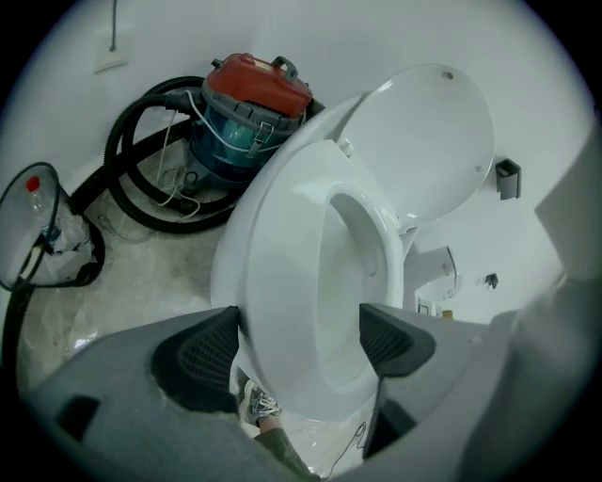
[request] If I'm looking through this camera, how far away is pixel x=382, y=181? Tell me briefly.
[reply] The camera is separated from pixel x=382, y=181 by 30.3cm.
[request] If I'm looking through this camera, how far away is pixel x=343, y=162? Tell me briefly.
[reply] The camera is separated from pixel x=343, y=162 by 23.4cm.
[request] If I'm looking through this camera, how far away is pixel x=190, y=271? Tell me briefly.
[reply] The camera is separated from pixel x=190, y=271 by 37.6cm.
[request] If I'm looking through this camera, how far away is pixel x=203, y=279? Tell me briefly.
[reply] The camera is separated from pixel x=203, y=279 by 39.4cm.
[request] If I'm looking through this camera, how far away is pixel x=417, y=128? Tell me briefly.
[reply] The camera is separated from pixel x=417, y=128 by 21.0cm.
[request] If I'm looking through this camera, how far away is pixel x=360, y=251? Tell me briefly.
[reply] The camera is separated from pixel x=360, y=251 by 35.1cm.
